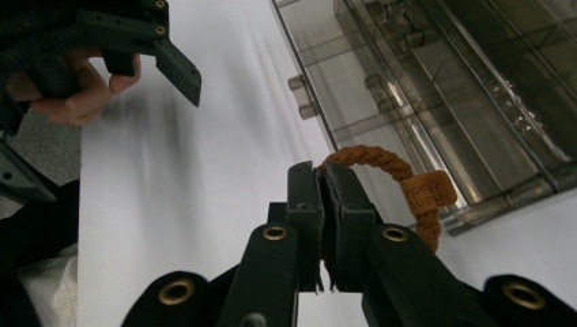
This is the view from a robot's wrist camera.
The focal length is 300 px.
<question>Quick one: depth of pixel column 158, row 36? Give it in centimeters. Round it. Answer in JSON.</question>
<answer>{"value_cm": 18}</answer>
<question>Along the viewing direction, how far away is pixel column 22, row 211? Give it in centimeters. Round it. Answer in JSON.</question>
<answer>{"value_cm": 35}</answer>
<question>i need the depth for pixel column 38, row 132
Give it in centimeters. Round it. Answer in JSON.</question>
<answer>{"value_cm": 112}</answer>
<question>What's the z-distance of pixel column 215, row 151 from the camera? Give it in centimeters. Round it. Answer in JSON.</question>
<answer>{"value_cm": 26}</answer>
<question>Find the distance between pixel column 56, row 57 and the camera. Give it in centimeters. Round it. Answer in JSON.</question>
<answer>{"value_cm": 19}</answer>
